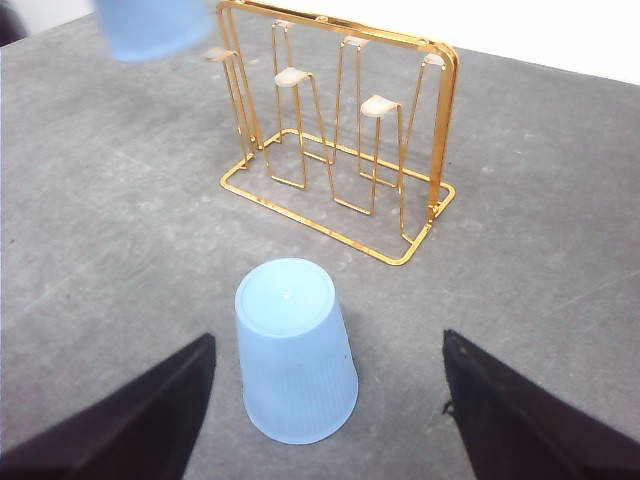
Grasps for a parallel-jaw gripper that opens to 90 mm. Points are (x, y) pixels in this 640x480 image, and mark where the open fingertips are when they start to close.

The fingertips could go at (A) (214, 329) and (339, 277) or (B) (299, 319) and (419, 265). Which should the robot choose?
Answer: A

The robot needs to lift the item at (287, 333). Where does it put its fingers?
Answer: [[221, 352], [357, 323]]

